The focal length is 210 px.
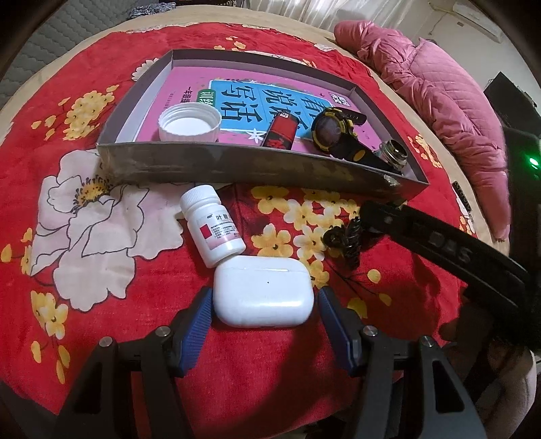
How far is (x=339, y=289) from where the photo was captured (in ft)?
0.449

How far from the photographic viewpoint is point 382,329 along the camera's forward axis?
0.414 ft

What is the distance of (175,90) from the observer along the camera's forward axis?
0.563ft

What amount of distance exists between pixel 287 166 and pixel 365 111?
0.233 m

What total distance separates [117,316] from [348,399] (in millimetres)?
152

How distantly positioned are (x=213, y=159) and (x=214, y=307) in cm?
8.7

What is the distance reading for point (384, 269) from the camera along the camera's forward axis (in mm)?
154

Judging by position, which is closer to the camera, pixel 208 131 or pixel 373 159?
pixel 208 131

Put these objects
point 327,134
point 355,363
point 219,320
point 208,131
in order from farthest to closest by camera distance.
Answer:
point 327,134, point 208,131, point 219,320, point 355,363

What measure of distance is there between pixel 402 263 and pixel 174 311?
0.188m

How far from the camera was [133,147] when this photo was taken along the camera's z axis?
0.096 m

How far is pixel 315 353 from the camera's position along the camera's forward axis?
0.110 meters

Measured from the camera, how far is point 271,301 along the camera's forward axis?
10.3 centimetres

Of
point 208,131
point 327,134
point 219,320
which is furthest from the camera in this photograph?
point 327,134

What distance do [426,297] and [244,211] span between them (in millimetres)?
186

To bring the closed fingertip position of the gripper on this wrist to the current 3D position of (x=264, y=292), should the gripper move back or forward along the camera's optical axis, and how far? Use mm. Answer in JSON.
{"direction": "back", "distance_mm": 25}

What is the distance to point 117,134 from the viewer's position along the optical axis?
112 mm

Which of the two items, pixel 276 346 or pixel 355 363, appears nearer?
pixel 355 363

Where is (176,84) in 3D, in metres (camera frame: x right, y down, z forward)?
(-0.107, -0.177, 0.177)

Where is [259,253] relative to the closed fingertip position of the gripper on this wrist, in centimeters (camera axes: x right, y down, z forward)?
(-0.5, -2.3, 0.5)

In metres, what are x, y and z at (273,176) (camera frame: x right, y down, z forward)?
(0.004, -0.043, 0.145)

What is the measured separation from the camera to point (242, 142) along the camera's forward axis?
0.158 m

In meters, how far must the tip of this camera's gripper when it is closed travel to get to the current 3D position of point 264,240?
0.033

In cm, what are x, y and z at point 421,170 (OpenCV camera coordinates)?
(17.8, -7.7, 18.4)

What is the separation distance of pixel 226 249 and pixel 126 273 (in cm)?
6.2

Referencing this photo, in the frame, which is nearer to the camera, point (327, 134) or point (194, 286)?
point (194, 286)

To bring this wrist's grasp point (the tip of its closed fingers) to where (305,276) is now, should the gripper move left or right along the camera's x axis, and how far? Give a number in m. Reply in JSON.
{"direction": "right", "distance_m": 0.022}
